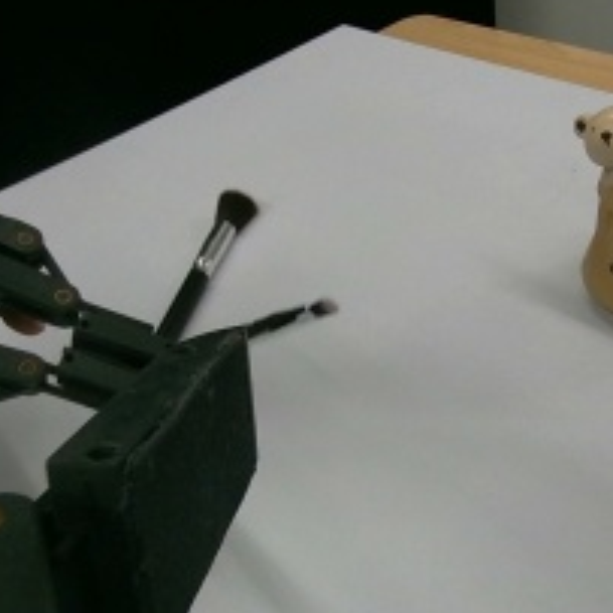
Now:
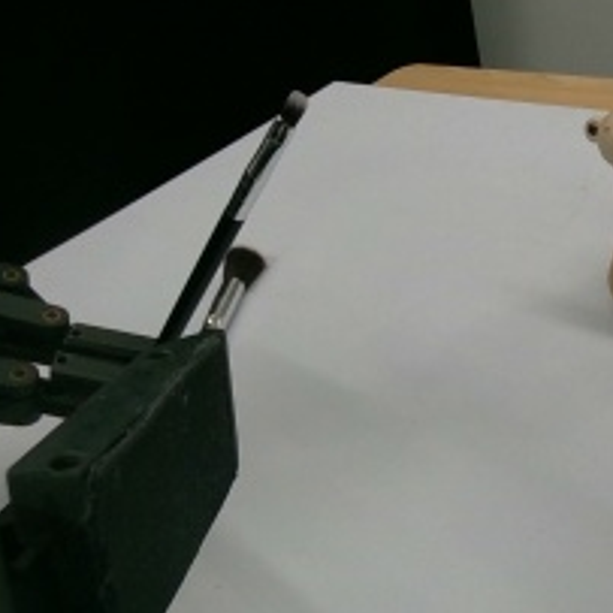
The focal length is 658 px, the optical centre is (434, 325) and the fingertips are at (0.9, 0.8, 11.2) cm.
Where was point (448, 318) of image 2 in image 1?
[428, 286]
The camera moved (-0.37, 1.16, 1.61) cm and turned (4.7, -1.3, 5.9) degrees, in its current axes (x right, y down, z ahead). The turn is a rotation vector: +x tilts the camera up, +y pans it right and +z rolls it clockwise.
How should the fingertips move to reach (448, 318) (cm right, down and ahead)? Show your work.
Match in image 1: (428, 286)
Lens distortion: small
Without the rotation = (428, 286) rotated by (-4.7, 1.3, -5.9) degrees = (442, 340)
Shift in y = 340 - 318 = 22 px
Pixels from centre = 340 - 325 = 15 px
Depth = (focal length · move down - pixels from centre · move ahead) / shift = (658 · 1.16 - 15 · 1.61) / 22 = (763.28 - 24.15) / 22 = 739.13 / 22 = 33.6 cm
Right of the camera = (x - centre x) · depth / focal length = (448 - 434) · 33.6 / 658 = 0.7 cm
Down from the camera = (y - centre y) · depth / focal length = (318 - 325) · 33.6 / 658 = -0.4 cm
From the fingertips = (right, down, depth) - fingertips = (0.7, -0.4, 33.6) - (0.9, 0.8, 11.2) = (-0.2, -1.2, 22.4) cm
Between the fingers? no
